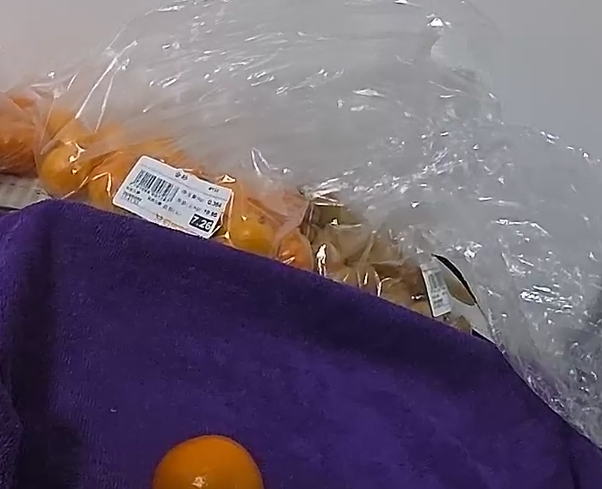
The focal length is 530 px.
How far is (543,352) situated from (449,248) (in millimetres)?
92

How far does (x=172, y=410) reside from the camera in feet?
0.59

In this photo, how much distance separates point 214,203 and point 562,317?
0.25m

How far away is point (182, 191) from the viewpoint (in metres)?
0.29

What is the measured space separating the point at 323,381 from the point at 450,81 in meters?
0.27

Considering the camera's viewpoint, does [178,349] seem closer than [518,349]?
Yes

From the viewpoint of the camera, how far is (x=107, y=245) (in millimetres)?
208

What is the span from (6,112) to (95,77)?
5.7cm

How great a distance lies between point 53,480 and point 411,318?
7.82 inches

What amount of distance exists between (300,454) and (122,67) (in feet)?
0.79

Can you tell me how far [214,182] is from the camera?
0.984 ft

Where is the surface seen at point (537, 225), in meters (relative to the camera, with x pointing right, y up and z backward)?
(0.165, 0.022, -0.344)

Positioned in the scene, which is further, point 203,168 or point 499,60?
point 499,60

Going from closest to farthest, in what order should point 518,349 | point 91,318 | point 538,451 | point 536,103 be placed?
point 91,318
point 538,451
point 518,349
point 536,103

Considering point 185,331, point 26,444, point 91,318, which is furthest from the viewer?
point 185,331

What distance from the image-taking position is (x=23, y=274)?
0.16m

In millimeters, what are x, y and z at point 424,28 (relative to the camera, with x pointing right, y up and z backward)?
(73, 122, -275)

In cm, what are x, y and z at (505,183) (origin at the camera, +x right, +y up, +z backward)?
(14.1, 4.8, -34.4)

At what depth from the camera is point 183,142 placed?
31.2 cm

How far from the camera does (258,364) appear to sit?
0.753 feet

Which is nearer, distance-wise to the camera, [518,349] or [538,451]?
[538,451]

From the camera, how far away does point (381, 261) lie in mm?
328

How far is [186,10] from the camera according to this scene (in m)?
0.30
